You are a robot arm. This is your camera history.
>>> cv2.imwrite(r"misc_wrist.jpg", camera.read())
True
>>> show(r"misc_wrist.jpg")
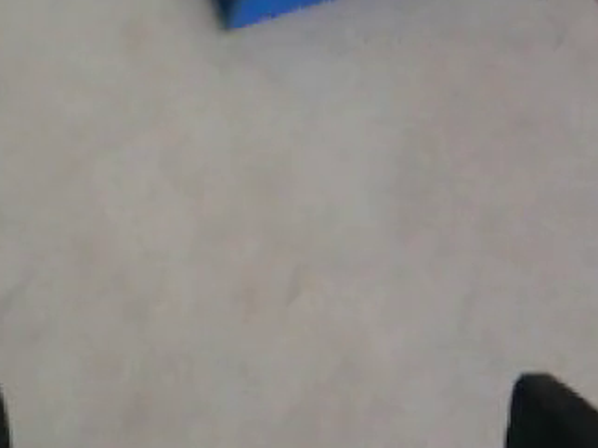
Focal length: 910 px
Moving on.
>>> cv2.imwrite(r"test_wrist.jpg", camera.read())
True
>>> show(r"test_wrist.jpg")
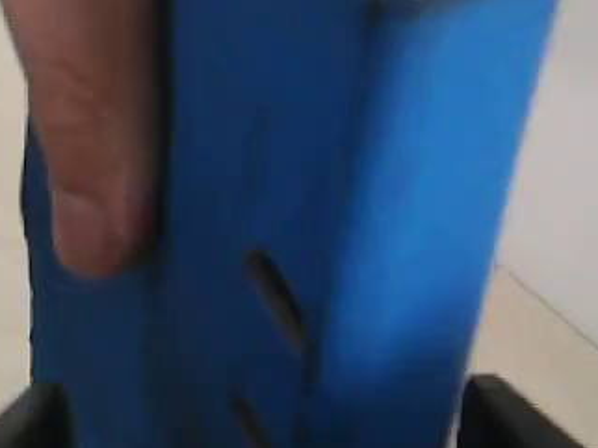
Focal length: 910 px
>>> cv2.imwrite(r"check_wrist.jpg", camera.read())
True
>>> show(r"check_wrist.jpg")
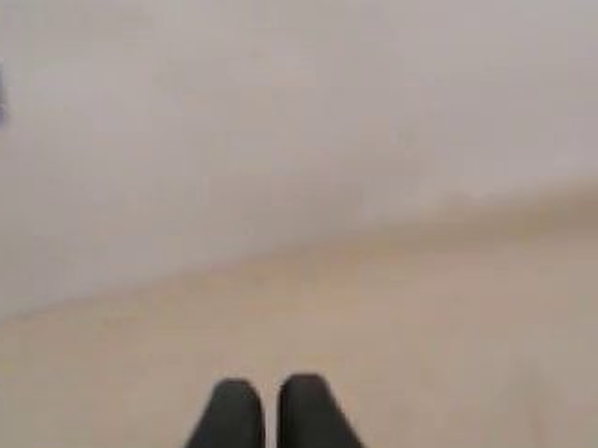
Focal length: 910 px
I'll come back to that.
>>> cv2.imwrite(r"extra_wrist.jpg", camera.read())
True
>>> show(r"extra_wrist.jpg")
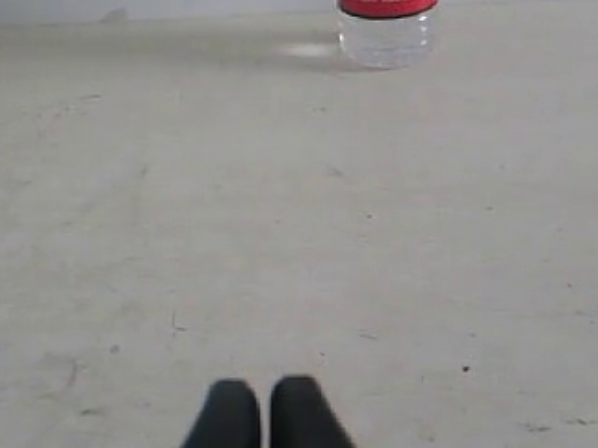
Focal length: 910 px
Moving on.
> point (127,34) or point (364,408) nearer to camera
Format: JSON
{"value": "point (364,408)"}
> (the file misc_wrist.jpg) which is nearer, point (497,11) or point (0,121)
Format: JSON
{"value": "point (0,121)"}
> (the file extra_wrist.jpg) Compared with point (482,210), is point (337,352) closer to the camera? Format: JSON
{"value": true}
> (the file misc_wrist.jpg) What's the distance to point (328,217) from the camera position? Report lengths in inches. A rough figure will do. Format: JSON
{"value_in": 10}
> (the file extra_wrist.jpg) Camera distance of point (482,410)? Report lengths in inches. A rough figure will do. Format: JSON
{"value_in": 14}
